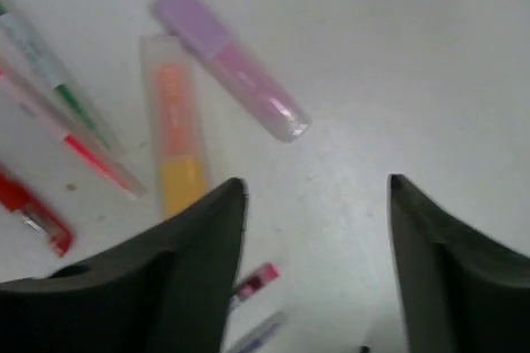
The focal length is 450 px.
<question>Taking x to grow rightward, would the offset dx = x_centre - x_object for the orange highlighter @ 165,62 be negative or positive? Format: JSON</question>
<answer>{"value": "positive"}</answer>
<question>Suppose a robot must pull the orange highlighter @ 165,62, not push it, so it lines up with the image centre. Which side of the orange highlighter @ 165,62 should the gripper hold, right or left? Format: JSON</question>
<answer>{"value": "right"}</answer>
<question>If someone wants to set a spoon beside the purple highlighter @ 180,11 on the side opposite the gripper, which side, left or right, in the camera's view should they use? Format: JSON</question>
<answer>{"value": "left"}</answer>
